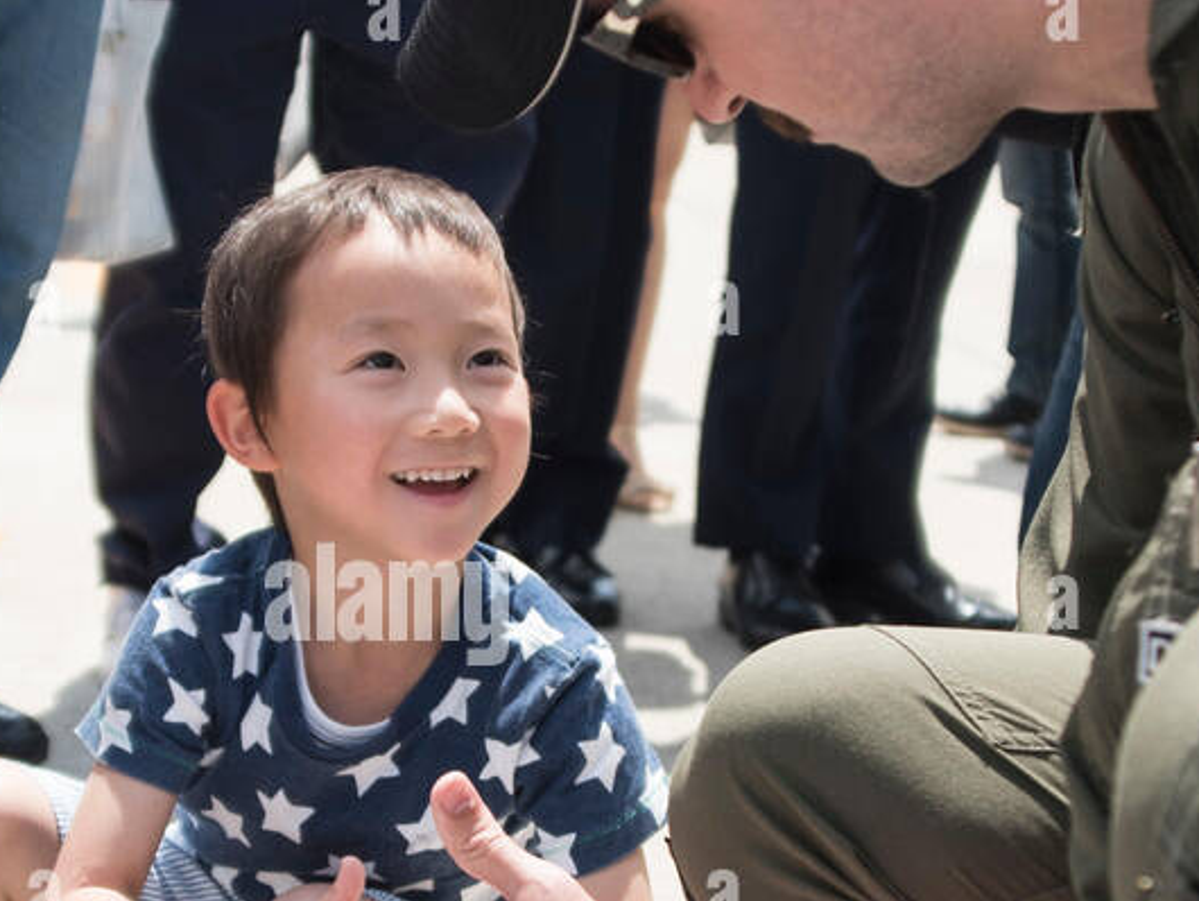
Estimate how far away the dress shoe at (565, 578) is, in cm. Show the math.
Edges: (519, 547), (604, 630)
Physical span parallel to the image plane ≈ 21.1 cm
Span in the image = √((604 - 519)² + (630 - 547)²) = 119 px
Focal length ≈ 2650 px
Depth = focal length · physical span / span in the image = 2650 · 21.1 / 119 = 469.9 cm
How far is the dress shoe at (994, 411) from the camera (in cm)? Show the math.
Edges: (938, 425), (1040, 404)
Physical span parallel to the image plane ≈ 25.3 cm
Span in the image = √((1040 - 938)² + (425 - 404)²) = 104 px
Depth = focal length · physical span / span in the image = 2650 · 25.3 / 104 = 644.7 cm
